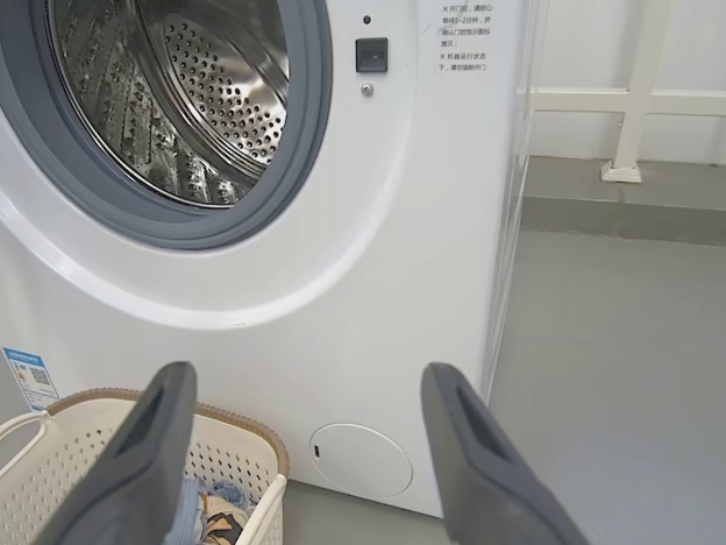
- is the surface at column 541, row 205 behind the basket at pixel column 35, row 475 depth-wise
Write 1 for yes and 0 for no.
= 1
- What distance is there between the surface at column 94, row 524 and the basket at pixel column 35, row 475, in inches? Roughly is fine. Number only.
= 22
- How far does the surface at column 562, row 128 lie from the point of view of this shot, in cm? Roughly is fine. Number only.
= 118
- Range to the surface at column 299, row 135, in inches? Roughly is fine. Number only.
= 16
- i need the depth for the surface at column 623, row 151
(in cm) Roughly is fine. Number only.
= 112
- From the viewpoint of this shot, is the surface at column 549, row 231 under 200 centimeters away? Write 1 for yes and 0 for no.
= 1
